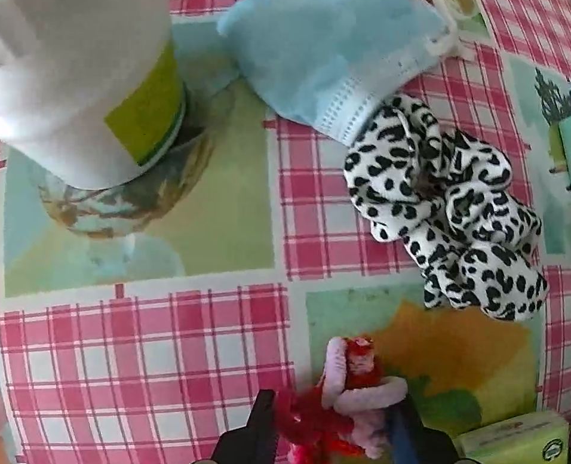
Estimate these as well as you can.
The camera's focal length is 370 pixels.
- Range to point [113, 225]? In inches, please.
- roughly 5.0 inches
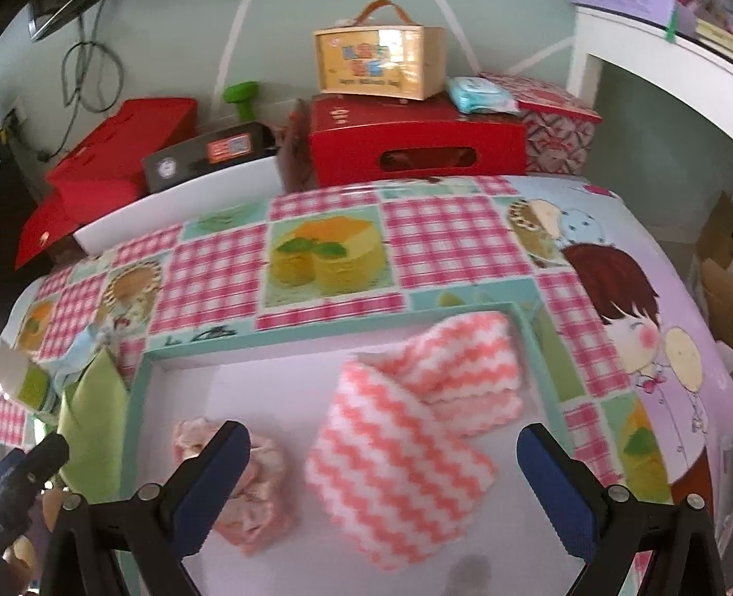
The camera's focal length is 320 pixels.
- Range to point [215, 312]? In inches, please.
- roughly 10.5 inches
